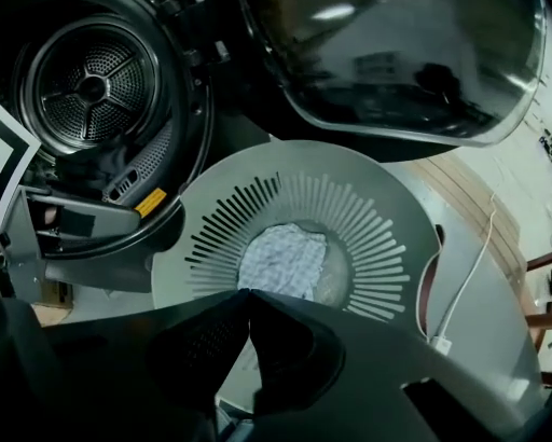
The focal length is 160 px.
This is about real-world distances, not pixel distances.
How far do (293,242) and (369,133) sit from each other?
1.001 feet

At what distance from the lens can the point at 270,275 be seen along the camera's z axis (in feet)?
1.201

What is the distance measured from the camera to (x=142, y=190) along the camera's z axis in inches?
8.98

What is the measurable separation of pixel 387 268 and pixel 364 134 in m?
0.202

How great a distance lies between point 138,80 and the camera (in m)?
0.318

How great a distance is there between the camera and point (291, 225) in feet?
1.484

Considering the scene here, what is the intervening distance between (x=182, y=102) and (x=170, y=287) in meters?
0.273

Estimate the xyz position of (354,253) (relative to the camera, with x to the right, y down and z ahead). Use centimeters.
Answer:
(17.9, 7.5, 35.9)

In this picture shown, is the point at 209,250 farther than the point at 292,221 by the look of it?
No

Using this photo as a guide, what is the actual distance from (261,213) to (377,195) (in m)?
0.255

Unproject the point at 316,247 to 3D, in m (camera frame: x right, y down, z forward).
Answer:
(0.102, 0.067, 0.410)

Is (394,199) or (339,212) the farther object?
(339,212)

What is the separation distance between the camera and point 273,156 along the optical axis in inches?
9.55

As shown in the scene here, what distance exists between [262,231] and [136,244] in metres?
0.314

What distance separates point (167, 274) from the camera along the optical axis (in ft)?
0.669

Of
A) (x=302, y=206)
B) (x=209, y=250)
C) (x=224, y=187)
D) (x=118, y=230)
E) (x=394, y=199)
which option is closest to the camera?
(x=118, y=230)

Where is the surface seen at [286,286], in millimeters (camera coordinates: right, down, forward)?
(24, 143, 347)

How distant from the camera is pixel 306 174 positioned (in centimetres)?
27.1

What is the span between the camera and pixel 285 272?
0.359 metres

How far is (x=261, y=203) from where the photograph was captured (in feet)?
1.154

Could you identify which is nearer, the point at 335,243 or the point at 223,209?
the point at 223,209

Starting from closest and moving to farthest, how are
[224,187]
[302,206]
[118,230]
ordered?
[118,230] → [224,187] → [302,206]

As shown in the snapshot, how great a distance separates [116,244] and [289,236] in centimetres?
40.3
